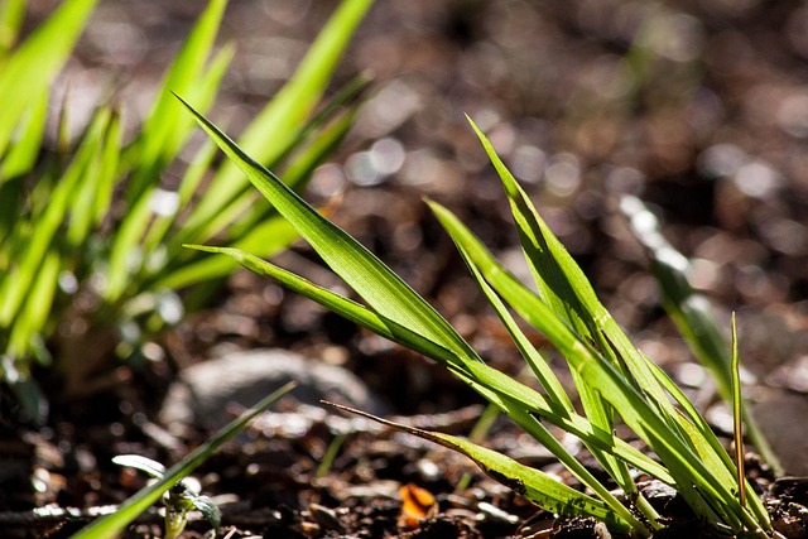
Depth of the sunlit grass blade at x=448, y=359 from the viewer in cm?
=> Looks like 24.8 cm.
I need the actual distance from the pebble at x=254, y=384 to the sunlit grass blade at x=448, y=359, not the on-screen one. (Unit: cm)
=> 12.1 cm
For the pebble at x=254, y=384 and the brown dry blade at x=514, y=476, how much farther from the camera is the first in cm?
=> About 10.4 cm further away.
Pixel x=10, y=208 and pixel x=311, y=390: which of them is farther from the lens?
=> Pixel x=311, y=390 is further away.
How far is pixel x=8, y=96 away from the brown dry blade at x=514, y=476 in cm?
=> The distance is about 14.7 cm.
